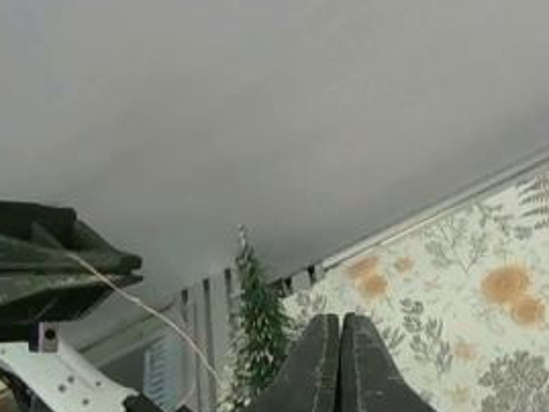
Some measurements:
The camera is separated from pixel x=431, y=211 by 34.1 inches.
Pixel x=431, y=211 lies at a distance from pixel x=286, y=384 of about 30.6 inches.
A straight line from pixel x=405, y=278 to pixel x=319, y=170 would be 6.3 inches long.
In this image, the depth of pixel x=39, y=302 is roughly 15.9 inches.
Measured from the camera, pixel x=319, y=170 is 34.4 inches away.
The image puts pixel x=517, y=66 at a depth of 32.2 inches.
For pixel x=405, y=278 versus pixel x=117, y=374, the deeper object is pixel x=117, y=374.
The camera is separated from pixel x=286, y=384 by 4.2 inches.
